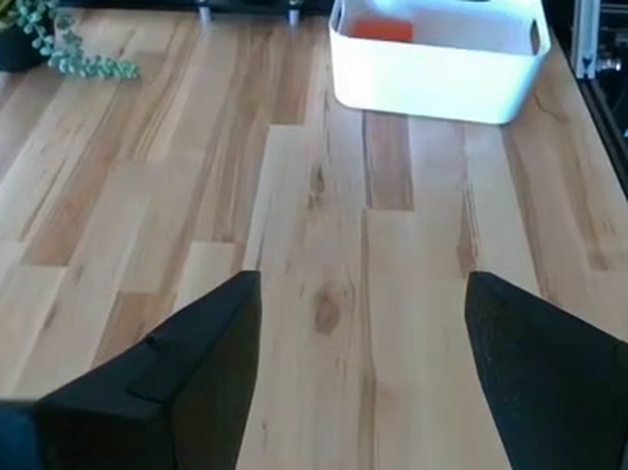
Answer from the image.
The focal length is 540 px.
* **gap fingertips the white bin @ (459, 75):** 41 cm
